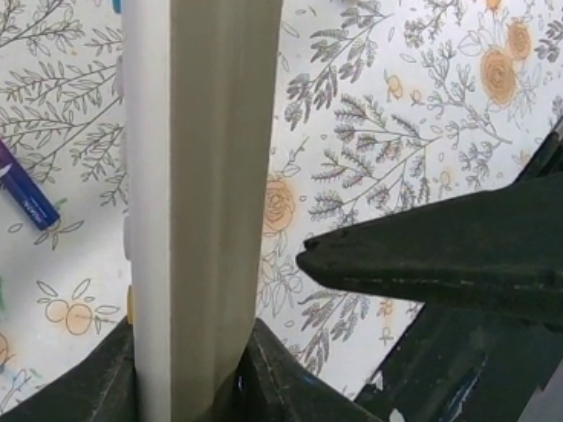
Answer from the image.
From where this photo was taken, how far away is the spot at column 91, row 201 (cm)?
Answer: About 24.5 centimetres
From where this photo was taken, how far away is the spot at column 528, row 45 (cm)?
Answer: About 46.7 centimetres
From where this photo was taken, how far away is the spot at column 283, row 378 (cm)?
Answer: About 10.0 centimetres
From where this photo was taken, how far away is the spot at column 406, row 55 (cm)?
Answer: About 38.1 centimetres
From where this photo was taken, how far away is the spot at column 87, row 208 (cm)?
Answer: About 24.4 centimetres
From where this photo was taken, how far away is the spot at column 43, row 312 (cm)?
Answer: About 22.7 centimetres
